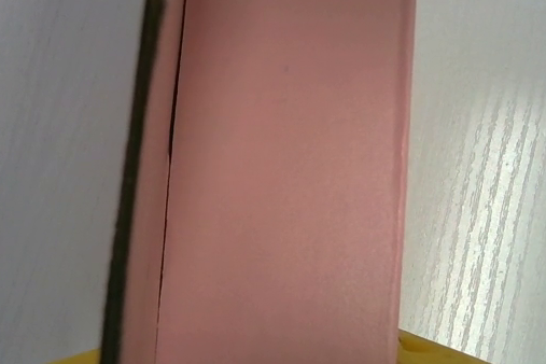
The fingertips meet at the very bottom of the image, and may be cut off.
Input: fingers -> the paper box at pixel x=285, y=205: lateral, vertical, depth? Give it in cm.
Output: Looks like 0.2 centimetres right, 3.9 centimetres up and 0.5 centimetres back.
